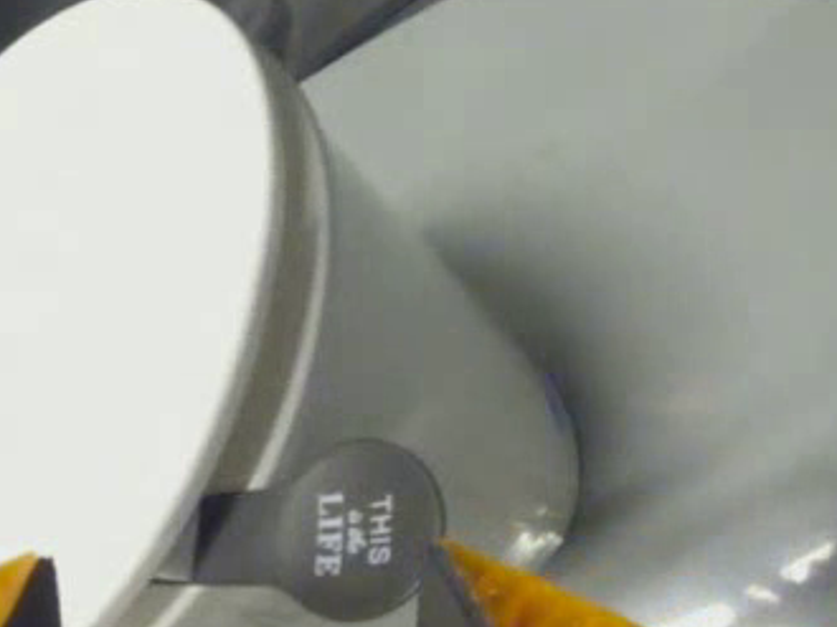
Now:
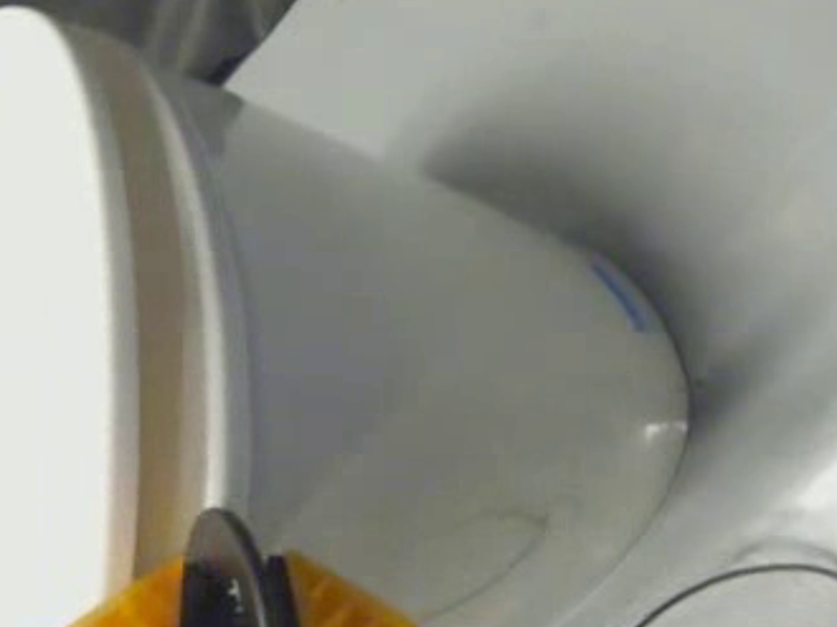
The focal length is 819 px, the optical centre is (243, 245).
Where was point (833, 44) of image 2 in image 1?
[795, 230]
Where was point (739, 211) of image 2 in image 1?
[664, 348]
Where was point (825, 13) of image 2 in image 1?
[799, 203]
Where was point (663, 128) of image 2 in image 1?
[622, 262]
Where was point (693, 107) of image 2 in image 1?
[655, 252]
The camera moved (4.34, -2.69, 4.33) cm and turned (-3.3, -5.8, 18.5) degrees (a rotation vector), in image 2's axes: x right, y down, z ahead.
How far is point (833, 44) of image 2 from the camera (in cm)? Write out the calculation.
Match in image 1: (795, 230)
Lens distortion: too large to triangulate
Depth by eye ~ 37.7 cm
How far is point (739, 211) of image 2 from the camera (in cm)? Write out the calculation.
Match in image 1: (664, 348)
Lens distortion: too large to triangulate
Depth by eye ~ 41.7 cm
